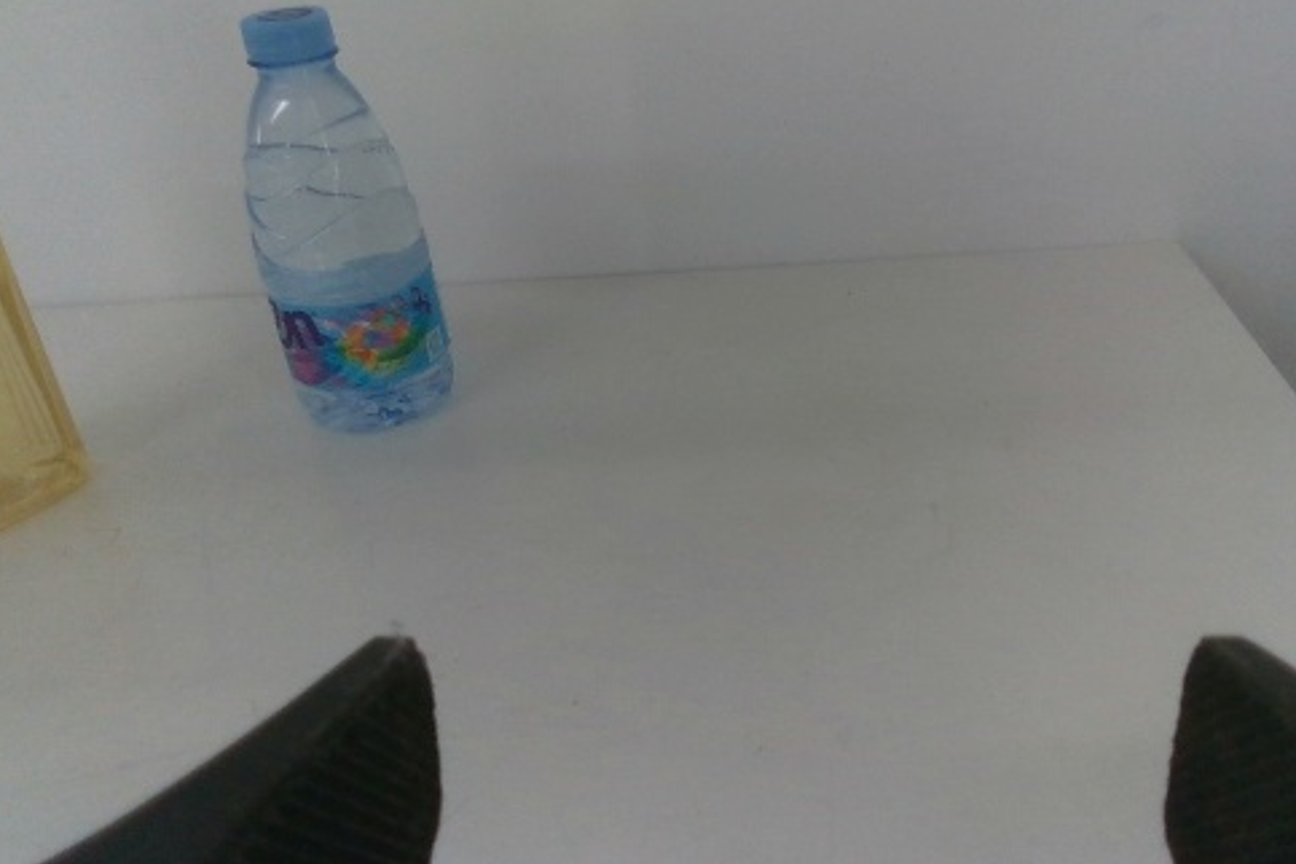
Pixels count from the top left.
the bottle at (339,234) z distance from camera: 48 cm
the bottle at (339,234) est. width: 6 cm
the bottle at (339,234) real-world length: 17 cm
